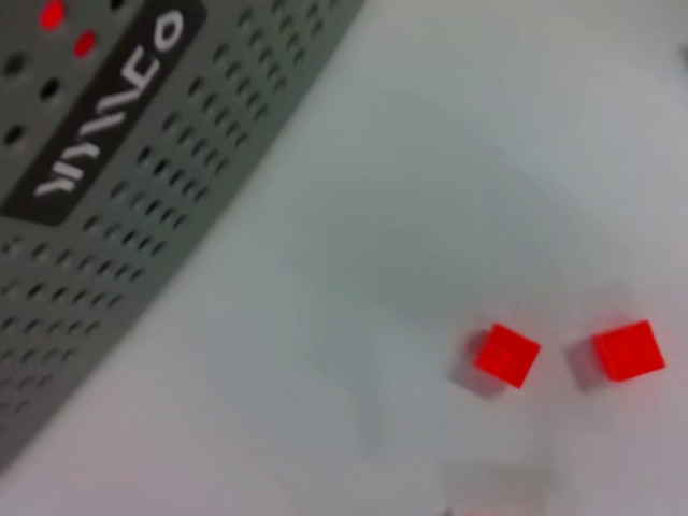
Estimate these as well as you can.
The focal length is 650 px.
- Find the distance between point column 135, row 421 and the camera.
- 23.1 centimeters
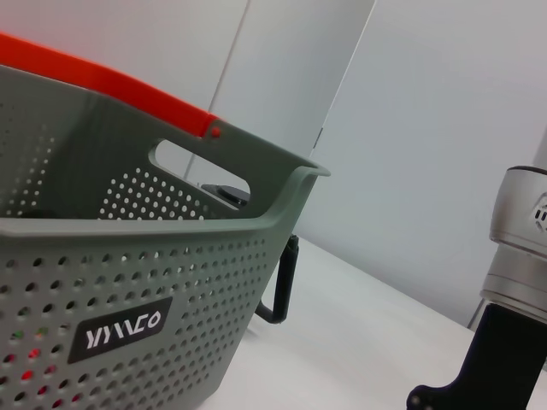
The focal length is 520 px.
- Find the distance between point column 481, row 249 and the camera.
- 89.7 centimeters
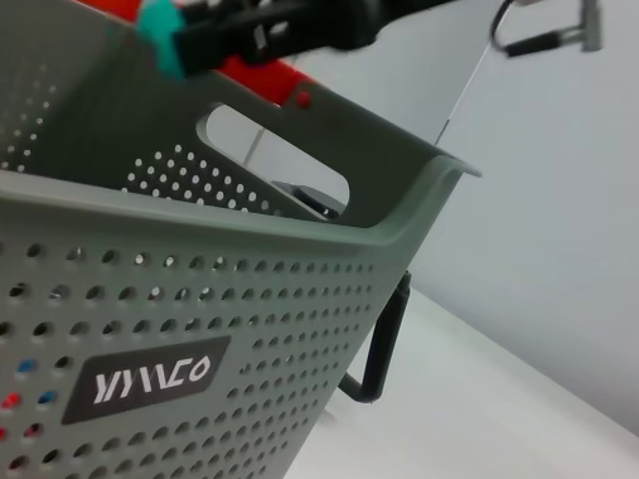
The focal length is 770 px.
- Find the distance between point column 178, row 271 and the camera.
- 21.0 centimeters
